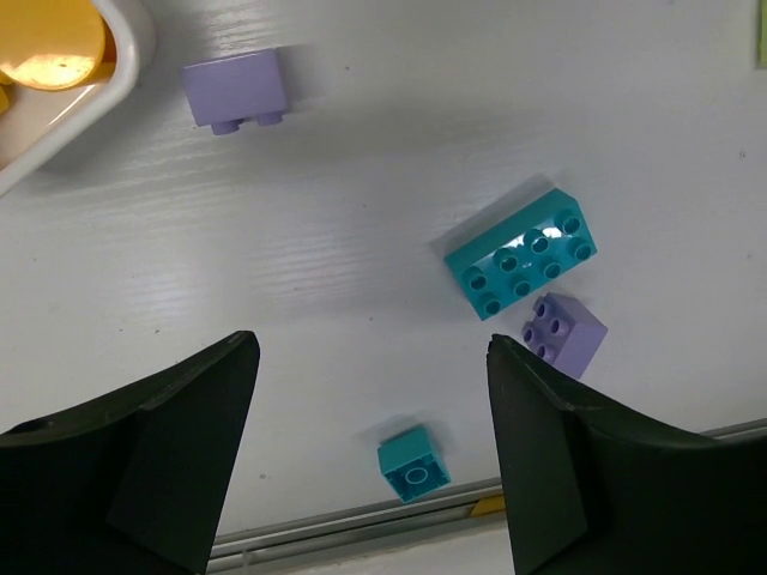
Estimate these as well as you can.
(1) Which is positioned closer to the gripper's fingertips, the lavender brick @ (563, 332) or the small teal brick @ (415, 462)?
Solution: The lavender brick
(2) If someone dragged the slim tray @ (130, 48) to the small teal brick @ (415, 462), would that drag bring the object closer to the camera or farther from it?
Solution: Farther
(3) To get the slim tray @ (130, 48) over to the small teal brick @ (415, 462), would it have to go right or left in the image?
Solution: Right
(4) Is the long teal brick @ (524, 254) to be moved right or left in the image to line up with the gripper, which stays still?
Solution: Left
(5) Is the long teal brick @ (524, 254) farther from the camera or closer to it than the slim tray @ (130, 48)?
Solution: Farther
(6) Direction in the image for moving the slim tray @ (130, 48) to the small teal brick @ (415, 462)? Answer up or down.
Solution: Down
